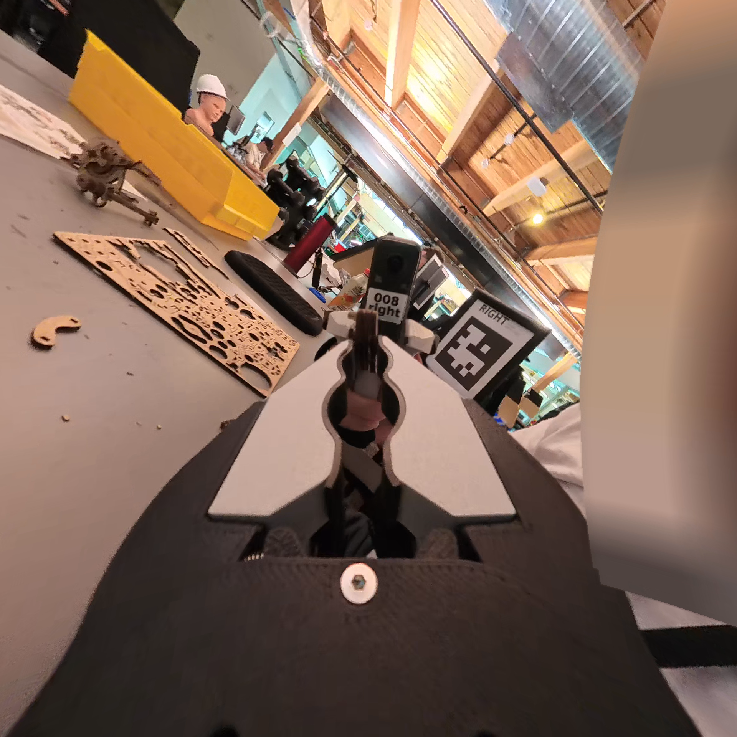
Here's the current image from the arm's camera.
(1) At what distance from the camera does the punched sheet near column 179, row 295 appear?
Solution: 27.3 cm.
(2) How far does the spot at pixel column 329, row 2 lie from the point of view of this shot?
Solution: 430.5 cm.
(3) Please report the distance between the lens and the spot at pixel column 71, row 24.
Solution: 70.2 cm.
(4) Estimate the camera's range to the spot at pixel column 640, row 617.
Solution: 17.5 cm.
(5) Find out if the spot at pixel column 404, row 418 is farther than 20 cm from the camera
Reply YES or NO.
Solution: NO.
